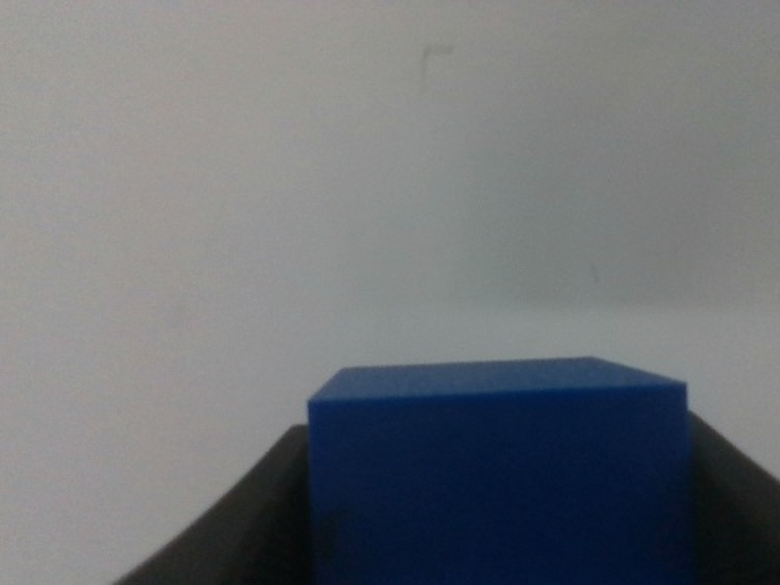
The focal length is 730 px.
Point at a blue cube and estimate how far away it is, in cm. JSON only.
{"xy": [499, 468], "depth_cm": 10.2}
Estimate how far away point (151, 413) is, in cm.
19.8
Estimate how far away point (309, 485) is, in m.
0.101
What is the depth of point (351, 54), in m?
0.201
